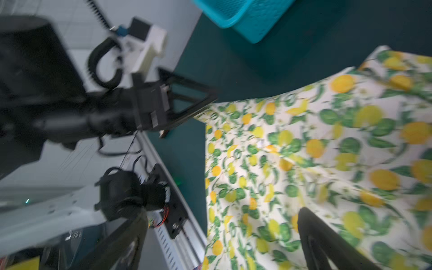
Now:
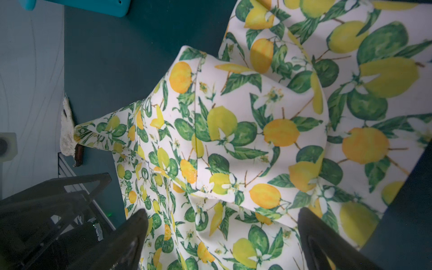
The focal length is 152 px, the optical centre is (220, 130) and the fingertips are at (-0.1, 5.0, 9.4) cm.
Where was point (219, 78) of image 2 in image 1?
[376, 88]
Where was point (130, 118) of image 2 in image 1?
[245, 109]
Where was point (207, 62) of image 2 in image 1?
[368, 78]
